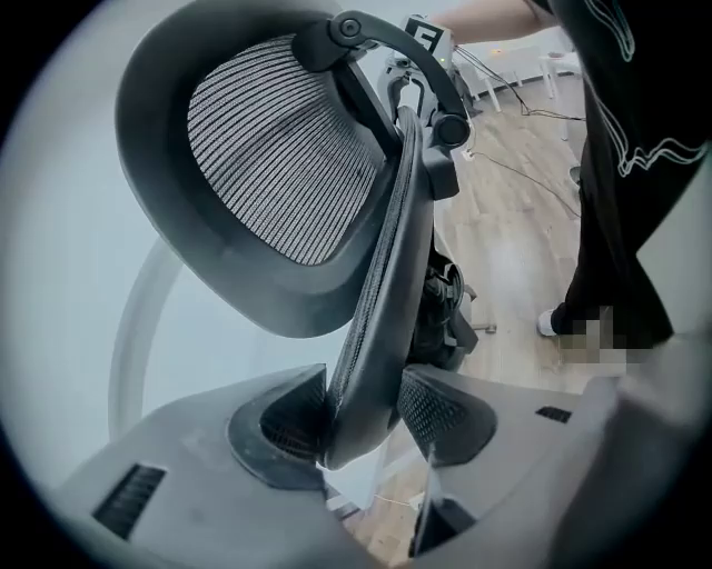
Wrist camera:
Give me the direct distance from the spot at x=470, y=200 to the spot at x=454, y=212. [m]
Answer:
0.180 m.
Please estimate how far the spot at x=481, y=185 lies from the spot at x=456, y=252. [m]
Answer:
0.739 m.
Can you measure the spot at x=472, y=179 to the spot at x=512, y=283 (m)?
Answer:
1.090 m.
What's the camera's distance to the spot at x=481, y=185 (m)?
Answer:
1.158 m.
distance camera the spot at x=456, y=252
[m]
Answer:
1.122 m.
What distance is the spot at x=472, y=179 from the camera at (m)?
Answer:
1.241 m.
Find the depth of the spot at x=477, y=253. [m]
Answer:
1.006 m.
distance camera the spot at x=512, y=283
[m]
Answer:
0.786 m.
